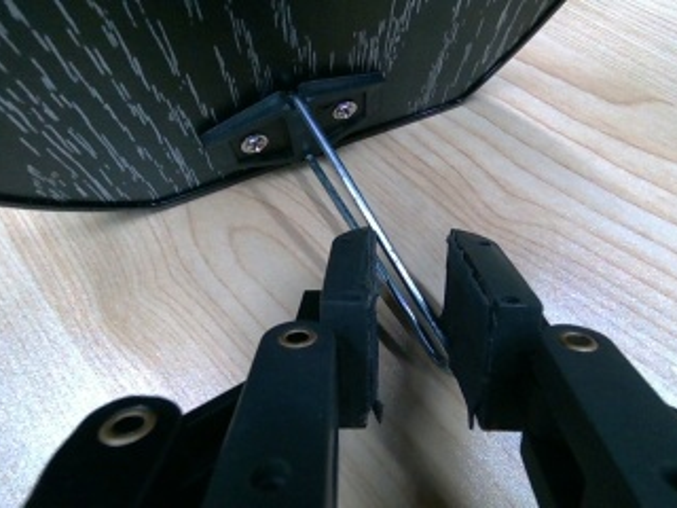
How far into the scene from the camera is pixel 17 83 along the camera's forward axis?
0.264 feet

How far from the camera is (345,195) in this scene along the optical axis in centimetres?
13.1

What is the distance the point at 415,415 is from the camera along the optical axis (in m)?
0.099

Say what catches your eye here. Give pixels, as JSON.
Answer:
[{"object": "mirror", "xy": [189, 85]}, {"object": "wire stand", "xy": [383, 242]}]

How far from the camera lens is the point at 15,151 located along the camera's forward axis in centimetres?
9.4

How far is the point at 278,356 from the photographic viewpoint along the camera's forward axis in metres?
0.067

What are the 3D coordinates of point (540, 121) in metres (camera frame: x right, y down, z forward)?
(0.064, -0.042, 0.140)

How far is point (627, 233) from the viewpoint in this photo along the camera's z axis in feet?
0.384

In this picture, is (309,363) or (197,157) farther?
(197,157)

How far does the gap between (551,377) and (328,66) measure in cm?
7.0

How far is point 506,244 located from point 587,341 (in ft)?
0.180

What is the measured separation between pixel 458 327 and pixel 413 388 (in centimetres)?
2.6

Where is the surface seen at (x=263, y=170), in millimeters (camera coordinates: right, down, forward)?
(-22, -24, 136)

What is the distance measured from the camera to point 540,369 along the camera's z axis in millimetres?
66

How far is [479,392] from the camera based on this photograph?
7.3 cm

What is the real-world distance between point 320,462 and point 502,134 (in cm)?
11.9

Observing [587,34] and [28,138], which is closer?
[28,138]

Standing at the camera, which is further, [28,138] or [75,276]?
[75,276]
